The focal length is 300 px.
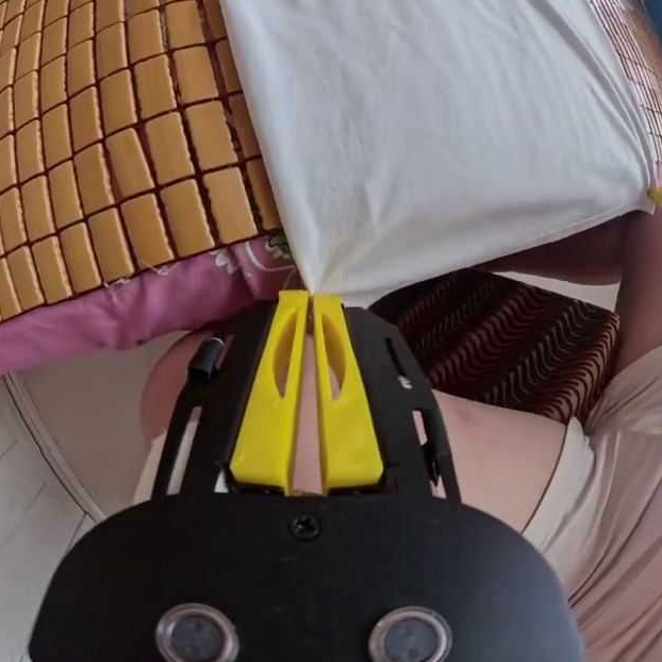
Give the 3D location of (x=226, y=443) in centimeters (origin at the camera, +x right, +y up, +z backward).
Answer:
(-2.5, -2.7, -6.7)

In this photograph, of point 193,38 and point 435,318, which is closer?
point 193,38

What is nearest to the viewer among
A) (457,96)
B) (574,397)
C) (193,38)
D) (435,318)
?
(193,38)

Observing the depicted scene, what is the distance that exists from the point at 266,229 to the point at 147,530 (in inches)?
6.86

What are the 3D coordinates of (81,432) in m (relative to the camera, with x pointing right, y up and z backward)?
(-0.899, -0.406, -0.838)

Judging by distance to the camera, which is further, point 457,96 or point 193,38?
point 457,96

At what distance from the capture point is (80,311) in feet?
0.584

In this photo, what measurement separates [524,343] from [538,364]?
1.99 inches

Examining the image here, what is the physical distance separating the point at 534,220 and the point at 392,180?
0.545 feet

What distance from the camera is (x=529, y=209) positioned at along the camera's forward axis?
9.04 inches

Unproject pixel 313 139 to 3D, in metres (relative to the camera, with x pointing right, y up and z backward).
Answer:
(-0.010, 0.123, -0.169)

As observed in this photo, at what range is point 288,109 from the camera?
15.8 cm

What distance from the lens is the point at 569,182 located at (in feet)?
0.741

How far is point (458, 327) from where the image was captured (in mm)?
551

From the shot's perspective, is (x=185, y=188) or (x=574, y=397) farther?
(x=574, y=397)

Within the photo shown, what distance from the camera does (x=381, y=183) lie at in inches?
7.41

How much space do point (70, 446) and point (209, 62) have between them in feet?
4.328

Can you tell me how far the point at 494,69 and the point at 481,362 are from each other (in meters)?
0.414

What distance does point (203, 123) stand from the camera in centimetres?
15.1

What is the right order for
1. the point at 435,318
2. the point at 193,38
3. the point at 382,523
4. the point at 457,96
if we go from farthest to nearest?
the point at 435,318 > the point at 457,96 > the point at 193,38 > the point at 382,523

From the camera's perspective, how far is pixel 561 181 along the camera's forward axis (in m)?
0.223

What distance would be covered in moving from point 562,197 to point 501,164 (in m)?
0.096

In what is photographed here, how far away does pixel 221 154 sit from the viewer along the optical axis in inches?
6.33
